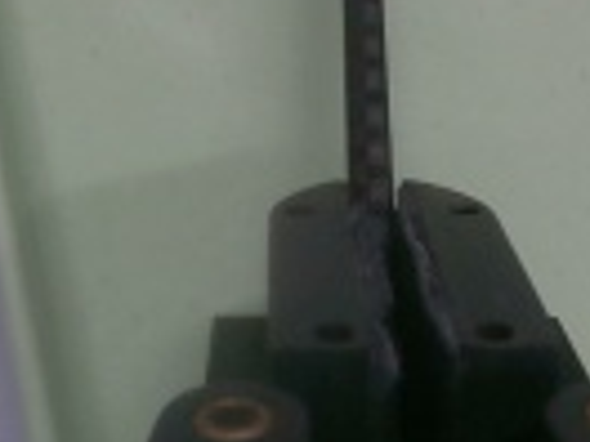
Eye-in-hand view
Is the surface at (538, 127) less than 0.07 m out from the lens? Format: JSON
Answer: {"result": false}
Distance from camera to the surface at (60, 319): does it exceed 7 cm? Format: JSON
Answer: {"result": true}
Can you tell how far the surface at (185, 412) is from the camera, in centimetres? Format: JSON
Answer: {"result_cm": 7.2}
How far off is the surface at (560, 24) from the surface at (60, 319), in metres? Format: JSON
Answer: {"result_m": 0.088}
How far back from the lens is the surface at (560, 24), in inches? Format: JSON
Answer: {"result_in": 5.8}
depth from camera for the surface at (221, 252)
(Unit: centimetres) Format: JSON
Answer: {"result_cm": 12.0}
